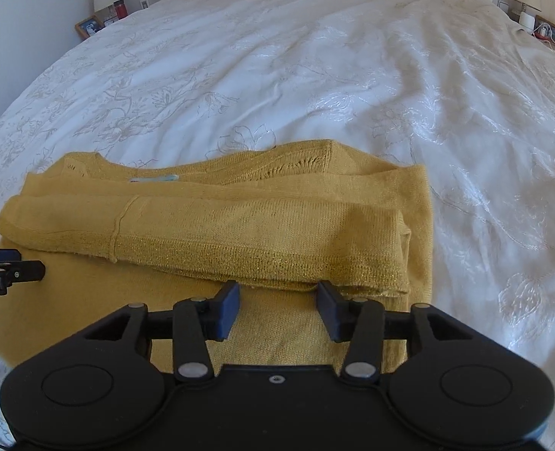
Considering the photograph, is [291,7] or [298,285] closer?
[298,285]

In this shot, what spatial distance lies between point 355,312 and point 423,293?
8.6 cm

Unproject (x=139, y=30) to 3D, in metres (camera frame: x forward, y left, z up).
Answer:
(0.638, 0.424, 0.594)

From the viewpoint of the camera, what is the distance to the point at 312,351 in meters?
0.146

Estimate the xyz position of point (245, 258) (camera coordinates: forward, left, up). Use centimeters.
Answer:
(16.6, 1.9, -2.0)

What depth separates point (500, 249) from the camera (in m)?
0.165

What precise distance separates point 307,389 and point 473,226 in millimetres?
197

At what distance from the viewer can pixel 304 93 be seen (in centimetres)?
28.9

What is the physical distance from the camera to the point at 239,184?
222mm

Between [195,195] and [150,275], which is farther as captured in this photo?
[195,195]

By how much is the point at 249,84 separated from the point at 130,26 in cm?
79.0

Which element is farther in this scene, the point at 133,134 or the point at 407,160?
the point at 133,134

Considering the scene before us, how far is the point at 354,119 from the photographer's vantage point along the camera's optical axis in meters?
0.264

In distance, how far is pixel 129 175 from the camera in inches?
10.05

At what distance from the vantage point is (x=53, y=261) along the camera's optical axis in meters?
0.202

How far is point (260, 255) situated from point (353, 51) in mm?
395

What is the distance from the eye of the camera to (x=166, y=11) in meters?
0.758

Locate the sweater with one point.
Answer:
[237, 231]
